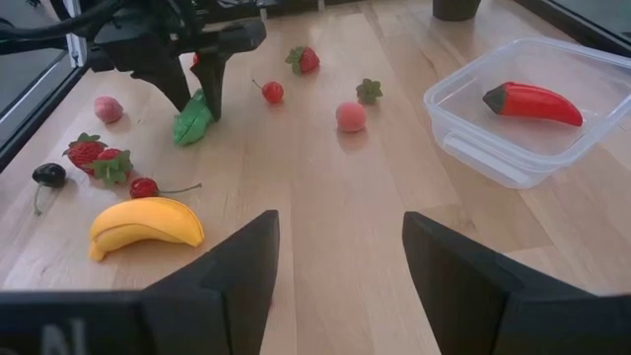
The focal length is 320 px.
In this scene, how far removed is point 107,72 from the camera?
516 millimetres

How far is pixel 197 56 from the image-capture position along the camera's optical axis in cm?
32.3

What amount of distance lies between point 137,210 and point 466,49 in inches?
17.24

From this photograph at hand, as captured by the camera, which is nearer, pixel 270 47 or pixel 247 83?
pixel 247 83

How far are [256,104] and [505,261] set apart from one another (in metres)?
0.362

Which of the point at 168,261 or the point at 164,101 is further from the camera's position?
the point at 164,101

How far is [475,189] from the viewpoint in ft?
0.874

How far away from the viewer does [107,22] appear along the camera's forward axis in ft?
0.976

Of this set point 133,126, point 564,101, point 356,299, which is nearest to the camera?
point 356,299

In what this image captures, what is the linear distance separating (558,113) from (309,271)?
275mm

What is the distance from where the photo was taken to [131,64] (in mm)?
299

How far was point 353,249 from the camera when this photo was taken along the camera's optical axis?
241 mm

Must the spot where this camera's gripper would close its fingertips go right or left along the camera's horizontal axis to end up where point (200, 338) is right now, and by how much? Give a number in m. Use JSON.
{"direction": "left", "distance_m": 0.027}

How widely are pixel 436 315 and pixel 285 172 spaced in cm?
23.4

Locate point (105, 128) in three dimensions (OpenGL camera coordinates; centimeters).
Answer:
(-26.3, 6.2, -39.9)

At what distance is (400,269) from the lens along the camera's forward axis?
8.88 inches

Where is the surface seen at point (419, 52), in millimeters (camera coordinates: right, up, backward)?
(146, 172, -437)

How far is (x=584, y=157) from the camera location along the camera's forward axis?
27.6 centimetres

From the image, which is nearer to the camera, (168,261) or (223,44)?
(168,261)

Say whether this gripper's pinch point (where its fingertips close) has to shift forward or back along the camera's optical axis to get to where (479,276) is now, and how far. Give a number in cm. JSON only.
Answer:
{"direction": "back", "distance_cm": 4.4}

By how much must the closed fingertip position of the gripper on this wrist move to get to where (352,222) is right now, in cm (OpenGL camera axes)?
(2.1, -1.8, -14.9)

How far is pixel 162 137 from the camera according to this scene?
1.216ft

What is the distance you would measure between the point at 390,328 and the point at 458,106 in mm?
222

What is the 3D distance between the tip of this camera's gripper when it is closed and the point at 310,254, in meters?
0.139

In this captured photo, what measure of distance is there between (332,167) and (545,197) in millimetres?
178

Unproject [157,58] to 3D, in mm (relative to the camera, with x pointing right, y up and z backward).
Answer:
(-148, 113, -300)

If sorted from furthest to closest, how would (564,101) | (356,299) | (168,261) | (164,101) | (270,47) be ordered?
(270,47)
(164,101)
(564,101)
(168,261)
(356,299)
